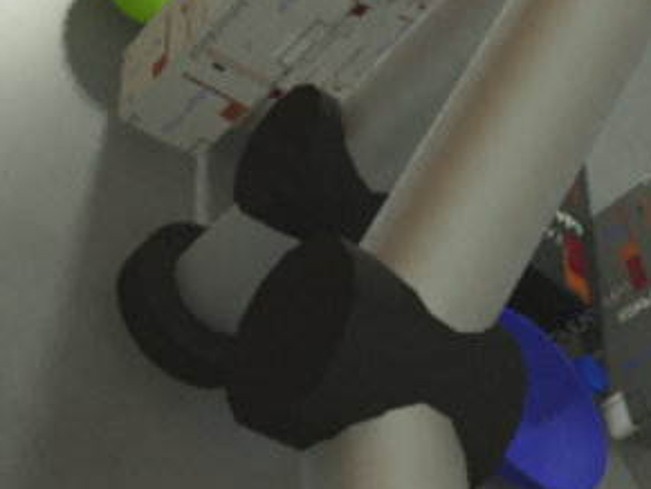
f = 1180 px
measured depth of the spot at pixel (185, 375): 719 millimetres.
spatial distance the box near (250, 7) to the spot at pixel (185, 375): 240 millimetres.
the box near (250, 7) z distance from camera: 760 millimetres.
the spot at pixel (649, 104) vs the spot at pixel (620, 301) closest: The spot at pixel (620, 301).
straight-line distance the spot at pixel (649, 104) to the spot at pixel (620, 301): 576 millimetres.
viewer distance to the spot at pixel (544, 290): 1003 millimetres.
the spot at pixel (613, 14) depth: 488 millimetres.
